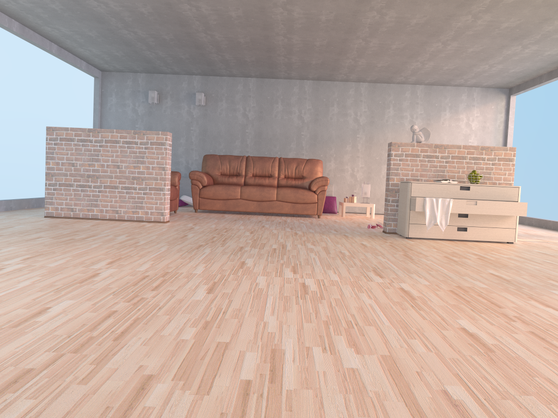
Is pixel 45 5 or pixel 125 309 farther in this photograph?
pixel 45 5

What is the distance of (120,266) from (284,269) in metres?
0.99

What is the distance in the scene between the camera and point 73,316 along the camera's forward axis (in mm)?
1831

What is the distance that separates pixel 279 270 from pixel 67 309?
53.3 inches

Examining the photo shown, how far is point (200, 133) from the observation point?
30.1 feet

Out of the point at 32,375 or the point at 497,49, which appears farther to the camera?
the point at 497,49

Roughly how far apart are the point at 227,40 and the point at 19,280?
5107mm

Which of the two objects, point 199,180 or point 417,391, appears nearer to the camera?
point 417,391

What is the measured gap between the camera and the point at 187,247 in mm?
3741

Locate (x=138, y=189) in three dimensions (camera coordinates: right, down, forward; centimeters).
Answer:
(-163, -22, 559)

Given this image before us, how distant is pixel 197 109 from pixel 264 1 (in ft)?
13.8

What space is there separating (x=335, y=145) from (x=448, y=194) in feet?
14.0

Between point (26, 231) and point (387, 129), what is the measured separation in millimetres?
6676

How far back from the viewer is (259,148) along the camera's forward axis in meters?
9.18

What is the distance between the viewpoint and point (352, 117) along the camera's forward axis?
29.9 ft

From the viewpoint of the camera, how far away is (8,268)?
2.66 metres

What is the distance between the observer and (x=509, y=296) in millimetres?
2536

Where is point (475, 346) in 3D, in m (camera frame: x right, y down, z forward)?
(0.69, 0.48, 1.69)

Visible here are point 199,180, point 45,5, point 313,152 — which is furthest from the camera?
point 313,152

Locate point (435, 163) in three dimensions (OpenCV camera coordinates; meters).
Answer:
(1.78, -0.52, 5.51)

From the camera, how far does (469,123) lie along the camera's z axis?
9.08 m

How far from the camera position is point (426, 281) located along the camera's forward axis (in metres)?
2.85

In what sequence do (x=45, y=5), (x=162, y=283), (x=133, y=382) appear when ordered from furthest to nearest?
(x=45, y=5) → (x=162, y=283) → (x=133, y=382)
